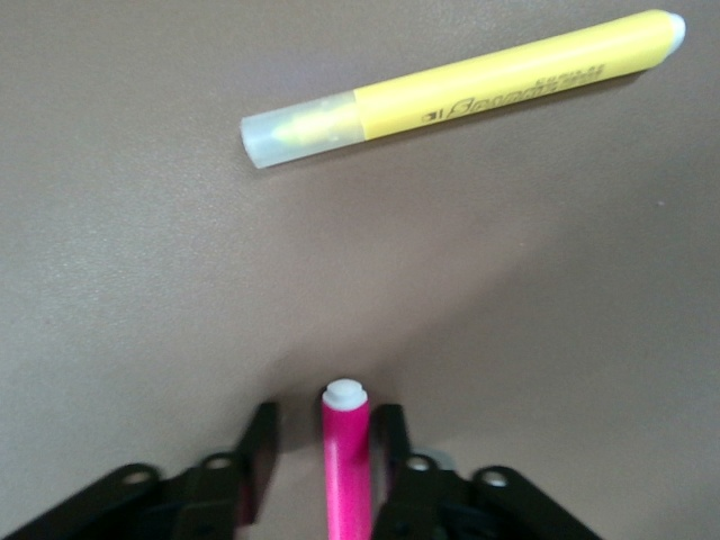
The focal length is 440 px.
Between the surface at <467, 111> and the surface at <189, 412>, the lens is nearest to the surface at <467, 111>.
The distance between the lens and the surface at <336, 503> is 15.3 cm.
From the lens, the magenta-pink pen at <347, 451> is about 14.6 cm away.
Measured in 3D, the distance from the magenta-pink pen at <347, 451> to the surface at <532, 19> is 15.1 cm.
